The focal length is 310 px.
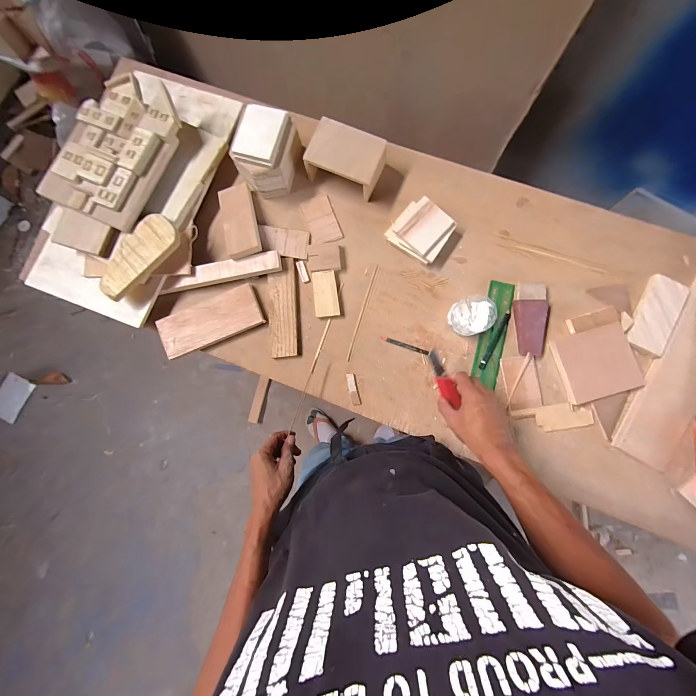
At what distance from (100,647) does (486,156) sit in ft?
7.339

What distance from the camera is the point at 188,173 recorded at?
0.587 metres

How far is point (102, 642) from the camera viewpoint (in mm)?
1247

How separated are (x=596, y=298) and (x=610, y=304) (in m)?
0.025

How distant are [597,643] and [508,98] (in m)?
0.904

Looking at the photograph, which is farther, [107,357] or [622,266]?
[107,357]

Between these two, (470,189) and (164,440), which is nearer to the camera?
(470,189)

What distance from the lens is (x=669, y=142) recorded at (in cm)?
68.3

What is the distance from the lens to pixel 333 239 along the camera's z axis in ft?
1.968

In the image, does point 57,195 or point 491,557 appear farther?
point 57,195

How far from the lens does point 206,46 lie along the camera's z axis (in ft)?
3.188

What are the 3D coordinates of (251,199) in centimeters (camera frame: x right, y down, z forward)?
(-18.9, -28.9, 59.6)

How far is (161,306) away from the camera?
23.55 inches

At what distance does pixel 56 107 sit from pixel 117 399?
41.64 inches

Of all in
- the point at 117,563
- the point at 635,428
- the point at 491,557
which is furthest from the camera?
the point at 117,563

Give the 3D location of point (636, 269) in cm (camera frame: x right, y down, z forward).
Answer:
(53.1, -14.5, 56.2)

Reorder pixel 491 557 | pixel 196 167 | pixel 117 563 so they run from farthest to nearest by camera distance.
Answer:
pixel 117 563 > pixel 196 167 > pixel 491 557

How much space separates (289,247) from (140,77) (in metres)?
0.478

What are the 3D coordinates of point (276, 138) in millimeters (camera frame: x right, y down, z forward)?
(-125, -366, 534)

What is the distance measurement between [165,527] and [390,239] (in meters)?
1.474

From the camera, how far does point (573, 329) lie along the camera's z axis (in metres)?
0.550

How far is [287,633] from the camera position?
0.685 ft

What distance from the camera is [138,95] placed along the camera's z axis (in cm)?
56.0
